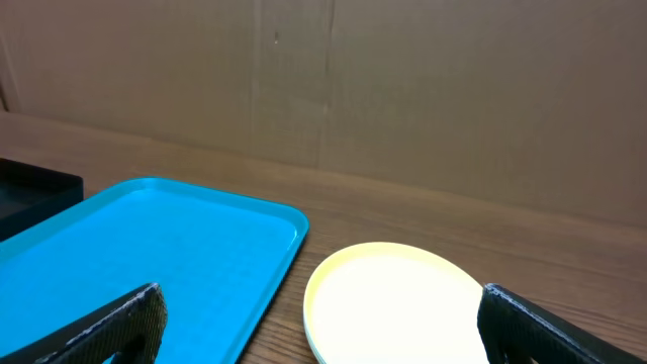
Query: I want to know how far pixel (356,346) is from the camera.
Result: approximately 288 mm
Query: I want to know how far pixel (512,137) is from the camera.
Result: approximately 548 mm
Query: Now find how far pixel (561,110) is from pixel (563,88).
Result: approximately 35 mm
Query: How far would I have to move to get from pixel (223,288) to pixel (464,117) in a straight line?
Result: approximately 462 mm
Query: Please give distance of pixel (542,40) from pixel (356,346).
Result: approximately 507 mm
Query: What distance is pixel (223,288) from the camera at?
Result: approximately 341 mm
